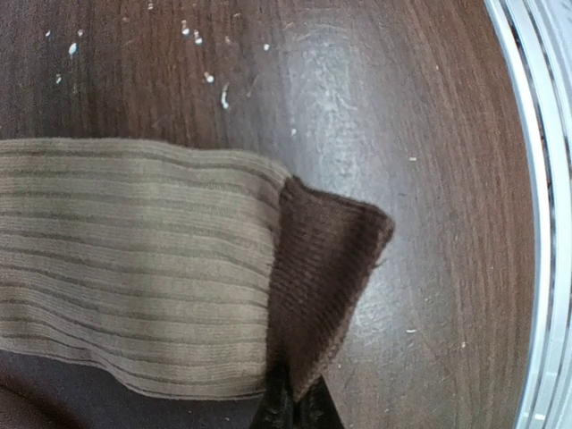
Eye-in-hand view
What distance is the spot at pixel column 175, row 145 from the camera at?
roughly 84 millimeters

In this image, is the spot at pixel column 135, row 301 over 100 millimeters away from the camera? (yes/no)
no

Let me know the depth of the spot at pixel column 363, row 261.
roughly 75 millimeters

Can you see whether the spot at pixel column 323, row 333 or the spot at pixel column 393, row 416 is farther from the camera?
the spot at pixel column 393, row 416

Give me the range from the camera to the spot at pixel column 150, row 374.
roughly 86 millimeters

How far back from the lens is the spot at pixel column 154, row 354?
roughly 84 millimeters

